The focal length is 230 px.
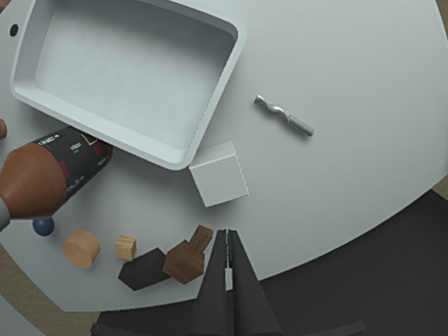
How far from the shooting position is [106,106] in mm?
233

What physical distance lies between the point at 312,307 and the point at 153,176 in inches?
15.09

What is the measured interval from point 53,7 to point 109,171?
23.4 centimetres

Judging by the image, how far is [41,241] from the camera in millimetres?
321

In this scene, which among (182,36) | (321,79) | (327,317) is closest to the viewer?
(182,36)

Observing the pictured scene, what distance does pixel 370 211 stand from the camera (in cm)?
30.9

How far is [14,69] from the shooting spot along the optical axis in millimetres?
167

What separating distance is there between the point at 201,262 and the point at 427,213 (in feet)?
1.69

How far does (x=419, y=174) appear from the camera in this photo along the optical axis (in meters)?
0.29

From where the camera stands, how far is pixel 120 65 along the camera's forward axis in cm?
21.6

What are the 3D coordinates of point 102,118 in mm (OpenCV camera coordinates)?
(-142, -56, 234)

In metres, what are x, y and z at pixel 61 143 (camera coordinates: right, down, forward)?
(-0.148, -0.020, 0.168)

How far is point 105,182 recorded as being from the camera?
274mm

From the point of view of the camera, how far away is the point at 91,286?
364 millimetres

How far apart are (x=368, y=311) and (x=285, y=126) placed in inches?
14.35

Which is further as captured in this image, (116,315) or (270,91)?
(116,315)

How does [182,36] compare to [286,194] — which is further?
[286,194]
